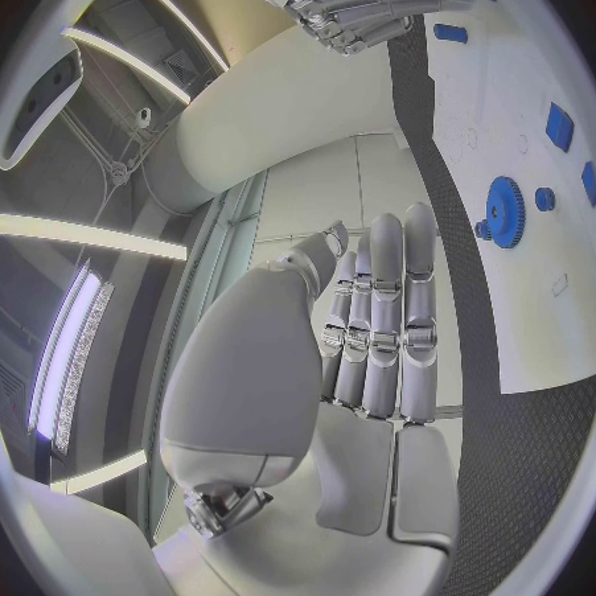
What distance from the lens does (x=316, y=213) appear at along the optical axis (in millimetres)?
1184

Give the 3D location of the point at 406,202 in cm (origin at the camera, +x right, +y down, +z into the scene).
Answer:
(66.3, -46.7, 92.5)

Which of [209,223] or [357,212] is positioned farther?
[209,223]

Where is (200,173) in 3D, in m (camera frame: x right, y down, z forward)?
(-0.854, -0.867, 1.293)

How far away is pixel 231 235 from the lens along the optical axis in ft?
6.96

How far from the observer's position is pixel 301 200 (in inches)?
50.27

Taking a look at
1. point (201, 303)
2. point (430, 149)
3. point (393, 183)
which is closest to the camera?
point (430, 149)

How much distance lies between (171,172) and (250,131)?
878mm

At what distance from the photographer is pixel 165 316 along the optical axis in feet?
4.78

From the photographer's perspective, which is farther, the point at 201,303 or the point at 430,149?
the point at 201,303

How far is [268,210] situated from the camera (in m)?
1.41

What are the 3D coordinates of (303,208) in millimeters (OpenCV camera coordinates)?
(38, -525, 1248)

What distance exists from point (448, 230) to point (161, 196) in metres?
2.19

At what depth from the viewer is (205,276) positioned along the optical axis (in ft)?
6.28

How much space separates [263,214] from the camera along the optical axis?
4.635 feet

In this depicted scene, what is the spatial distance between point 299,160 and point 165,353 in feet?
6.32

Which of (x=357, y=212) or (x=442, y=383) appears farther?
(x=357, y=212)

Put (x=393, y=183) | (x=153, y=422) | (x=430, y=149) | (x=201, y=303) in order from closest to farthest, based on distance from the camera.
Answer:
(x=430, y=149)
(x=393, y=183)
(x=153, y=422)
(x=201, y=303)

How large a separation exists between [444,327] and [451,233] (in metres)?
0.66

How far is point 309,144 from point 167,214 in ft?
5.29

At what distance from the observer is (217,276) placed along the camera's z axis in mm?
2008

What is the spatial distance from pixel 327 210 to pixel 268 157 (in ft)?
1.80

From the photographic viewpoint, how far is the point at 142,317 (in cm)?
141.0
